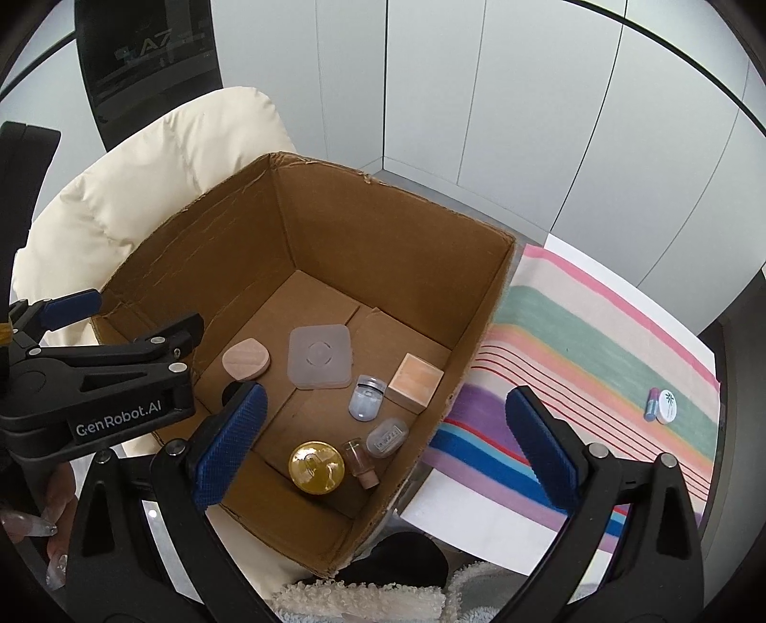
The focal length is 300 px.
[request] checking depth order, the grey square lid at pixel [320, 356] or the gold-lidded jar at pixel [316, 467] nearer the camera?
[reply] Pretty sure it's the gold-lidded jar.
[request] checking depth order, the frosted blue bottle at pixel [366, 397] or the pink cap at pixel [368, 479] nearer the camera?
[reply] Pretty sure it's the pink cap.
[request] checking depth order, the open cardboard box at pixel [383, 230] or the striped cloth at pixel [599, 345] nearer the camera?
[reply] Pretty sure it's the open cardboard box.
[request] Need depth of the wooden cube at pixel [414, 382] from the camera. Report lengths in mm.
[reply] 331 mm, roughly.
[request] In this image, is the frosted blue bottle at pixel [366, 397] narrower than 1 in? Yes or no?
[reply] no
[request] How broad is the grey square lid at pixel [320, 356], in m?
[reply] About 0.083 m across.
